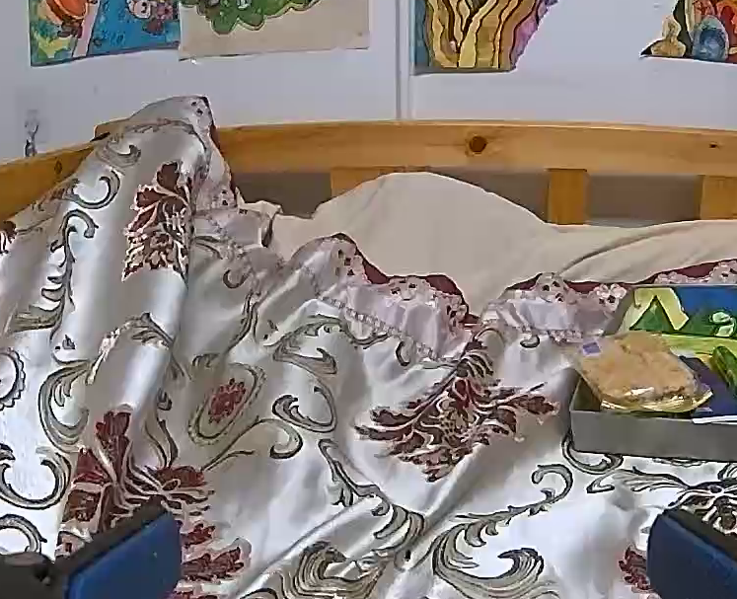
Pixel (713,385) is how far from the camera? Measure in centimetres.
50.4 cm.
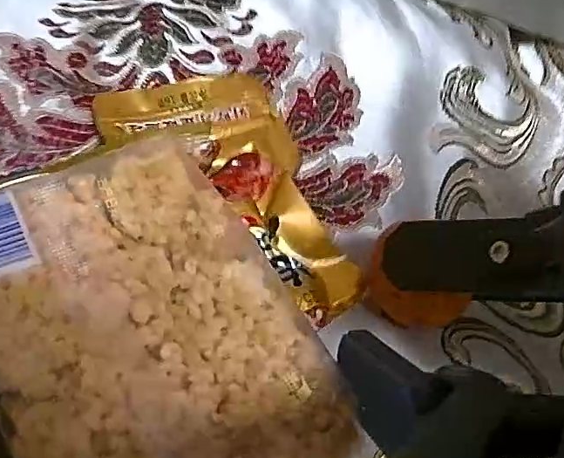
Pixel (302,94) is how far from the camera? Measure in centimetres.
23.4 cm.
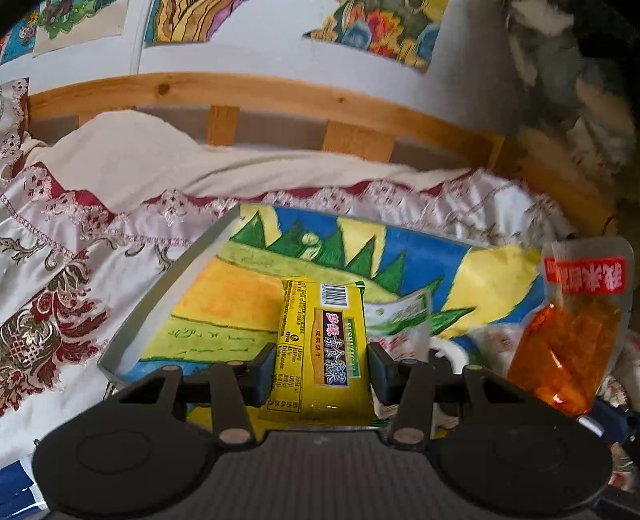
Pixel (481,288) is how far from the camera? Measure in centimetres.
28.7 cm.
